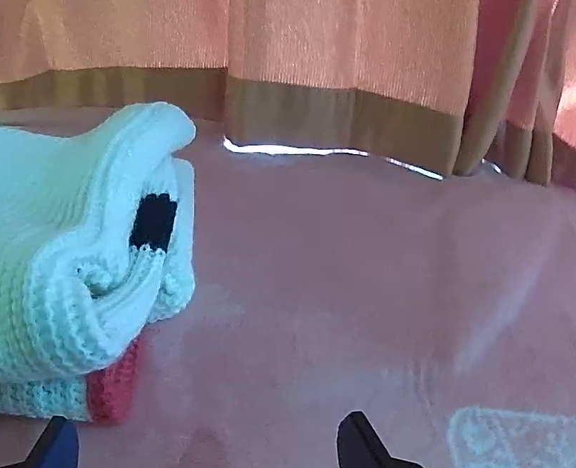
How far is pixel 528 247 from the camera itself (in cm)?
37.3

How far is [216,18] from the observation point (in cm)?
45.0

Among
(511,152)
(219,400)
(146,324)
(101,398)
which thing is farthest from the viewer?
(511,152)

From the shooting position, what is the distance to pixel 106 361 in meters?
0.136

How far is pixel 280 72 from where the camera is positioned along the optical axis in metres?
0.434

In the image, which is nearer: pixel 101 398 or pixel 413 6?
pixel 101 398

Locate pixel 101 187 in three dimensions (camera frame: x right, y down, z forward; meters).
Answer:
(-0.084, -0.023, 0.189)

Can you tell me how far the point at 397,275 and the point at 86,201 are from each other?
204 millimetres

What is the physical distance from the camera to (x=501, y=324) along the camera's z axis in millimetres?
268

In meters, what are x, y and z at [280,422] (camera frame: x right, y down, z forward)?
(-0.002, 0.082, 0.180)

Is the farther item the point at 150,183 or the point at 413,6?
the point at 413,6

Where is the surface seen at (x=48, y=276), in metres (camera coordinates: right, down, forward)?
(-0.081, 0.013, 0.134)

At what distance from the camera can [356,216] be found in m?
0.361

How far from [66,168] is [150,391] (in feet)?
0.420

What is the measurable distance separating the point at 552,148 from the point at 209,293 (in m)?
0.494

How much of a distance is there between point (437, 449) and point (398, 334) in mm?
77

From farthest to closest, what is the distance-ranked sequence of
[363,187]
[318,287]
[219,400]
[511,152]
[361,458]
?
1. [511,152]
2. [363,187]
3. [318,287]
4. [219,400]
5. [361,458]

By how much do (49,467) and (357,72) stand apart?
455mm

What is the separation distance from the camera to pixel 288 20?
1.336ft

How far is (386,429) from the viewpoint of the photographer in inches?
7.27

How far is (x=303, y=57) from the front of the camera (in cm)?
43.0

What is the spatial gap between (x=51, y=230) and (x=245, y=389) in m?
0.112

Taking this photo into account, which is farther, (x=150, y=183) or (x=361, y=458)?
(x=150, y=183)
